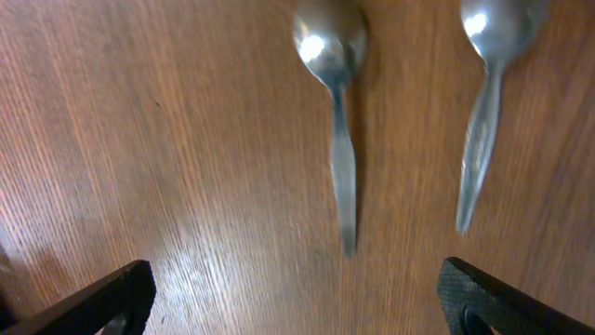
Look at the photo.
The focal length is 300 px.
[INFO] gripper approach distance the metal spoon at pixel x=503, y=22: 0.06 metres
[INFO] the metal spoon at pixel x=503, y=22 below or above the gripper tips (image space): Above
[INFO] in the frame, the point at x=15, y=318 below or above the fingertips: Below
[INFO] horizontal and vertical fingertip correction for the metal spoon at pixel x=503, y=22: Right 0.08 metres and up 0.07 metres
